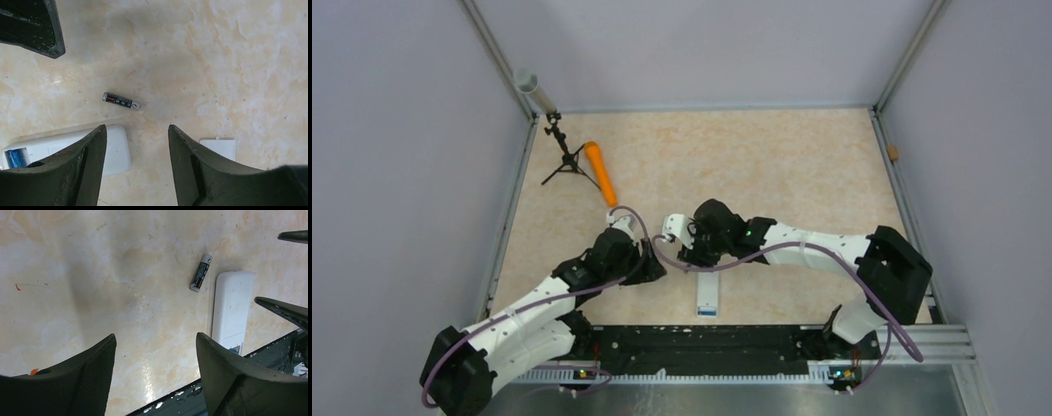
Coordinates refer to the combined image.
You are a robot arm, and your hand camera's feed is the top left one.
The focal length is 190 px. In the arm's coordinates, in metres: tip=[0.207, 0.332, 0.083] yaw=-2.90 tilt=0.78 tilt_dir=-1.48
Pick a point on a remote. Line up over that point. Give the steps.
Remote: at (55, 144)
Going straight down, the gripper lands at: (129, 115)
Gap right in the image ≈ -0.079 m
Gap up in the image ≈ -0.026 m
Image right, in the arm's axes = (cos(yaw), sin(yaw)) = (cos(-2.90), sin(-2.90)) = (-0.971, -0.239)
Image up, in the arm's axes = (-sin(yaw), cos(yaw)) = (0.239, -0.971)
Move = gap right * image right + gap up * image up = -0.079 * (-0.971, -0.239) + (-0.026) * (0.239, -0.971) = (0.070, 0.044) m
Target = tip + move = (0.207, 0.332) + (0.070, 0.044) = (0.277, 0.376) m
Distance to move = sqrt(0.070^2 + 0.044^2) = 0.083 m
Lined up before the move (within 0.02 m)? 0.083 >= 0.02, so no
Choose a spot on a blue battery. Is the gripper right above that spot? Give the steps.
Blue battery: at (15, 158)
Going straight down, the gripper lands at: (129, 115)
Gap right in the image ≈ -0.122 m
Gap up in the image ≈ -0.041 m
Image right, in the arm's axes = (cos(yaw), sin(yaw)) = (cos(-2.90), sin(-2.90)) = (-0.971, -0.239)
Image up, in the arm's axes = (-sin(yaw), cos(yaw)) = (0.239, -0.971)
Move = gap right * image right + gap up * image up = -0.122 * (-0.971, -0.239) + (-0.041) * (0.239, -0.971) = (0.109, 0.069) m
Target = tip + move = (0.207, 0.332) + (0.109, 0.069) = (0.316, 0.401) m
Distance to move = sqrt(0.109^2 + 0.069^2) = 0.129 m
Lined up (within 0.02 m)? 0.129 >= 0.02, so no
